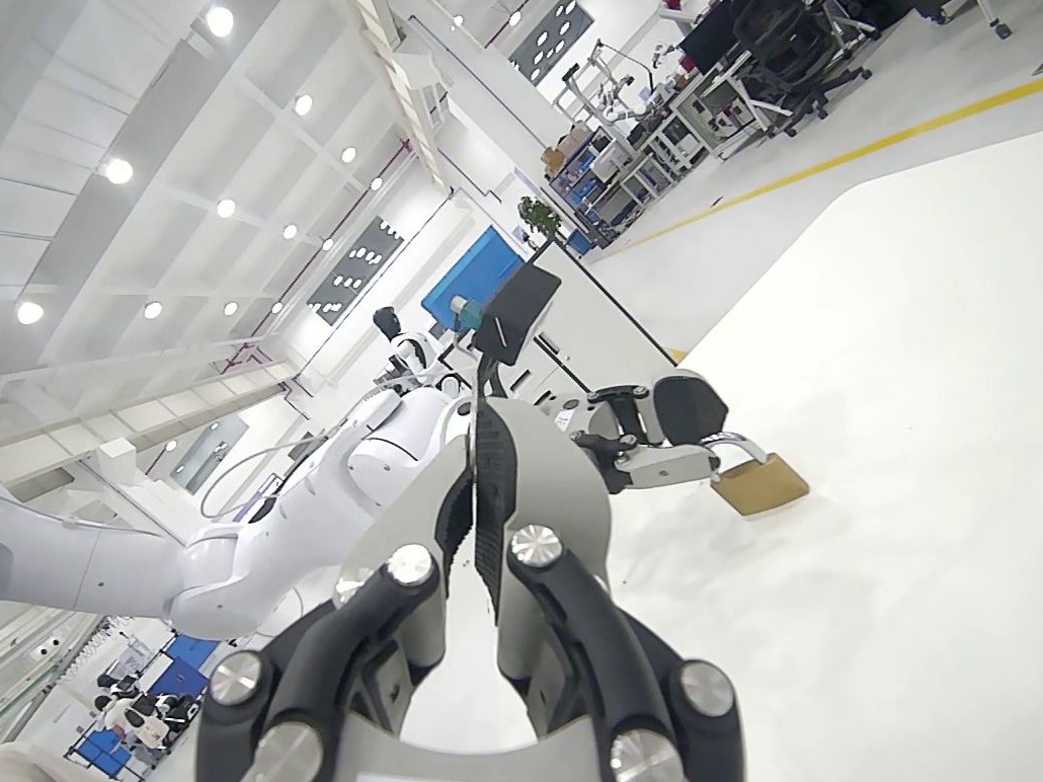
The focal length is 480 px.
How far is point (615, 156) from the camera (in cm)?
509.8
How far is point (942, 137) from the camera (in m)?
1.843
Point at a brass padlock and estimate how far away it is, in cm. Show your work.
Position in the image: (754, 488)
Endpoints: (725, 499), (794, 470)
Size in pixels = √((794 - 725)² + (499 - 470)²) = 75 px
Actual size ≈ 4.3 cm
Depth = focal length · actual size / size in pixels = 480 · 4.3 / 75 = 27.5 cm
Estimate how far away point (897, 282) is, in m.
0.336
